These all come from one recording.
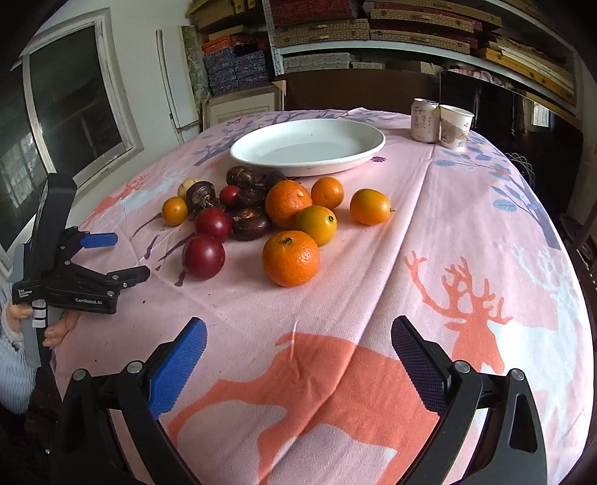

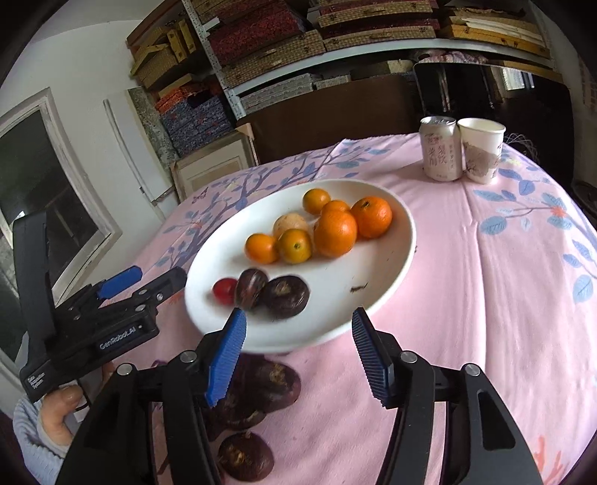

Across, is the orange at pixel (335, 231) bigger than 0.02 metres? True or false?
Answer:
True
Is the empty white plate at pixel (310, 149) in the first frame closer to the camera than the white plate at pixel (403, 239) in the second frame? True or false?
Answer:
False
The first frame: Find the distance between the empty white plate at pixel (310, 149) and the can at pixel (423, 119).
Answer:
Approximately 0.243 metres
